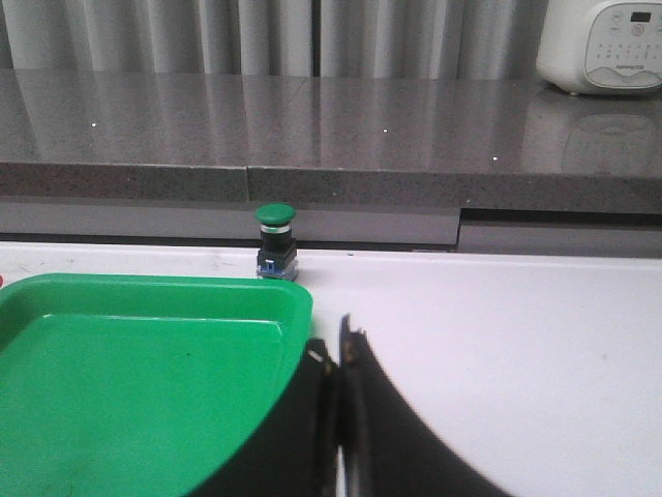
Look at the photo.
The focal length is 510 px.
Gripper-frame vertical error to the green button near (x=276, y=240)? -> Down by 3.8 inches.
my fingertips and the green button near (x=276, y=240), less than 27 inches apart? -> Yes.
